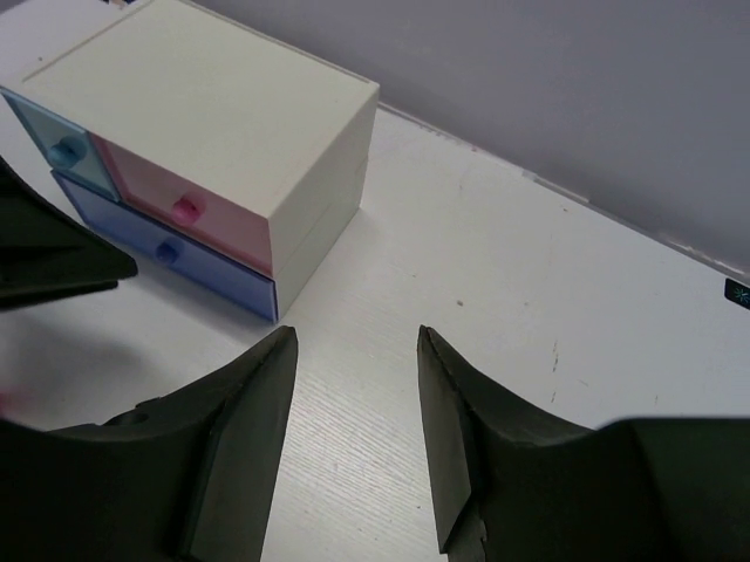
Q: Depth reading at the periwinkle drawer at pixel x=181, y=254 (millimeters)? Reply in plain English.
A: 412 mm from the camera.
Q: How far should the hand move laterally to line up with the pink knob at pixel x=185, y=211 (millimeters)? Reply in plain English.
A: 135 mm left.
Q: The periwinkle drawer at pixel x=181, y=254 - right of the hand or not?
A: nope
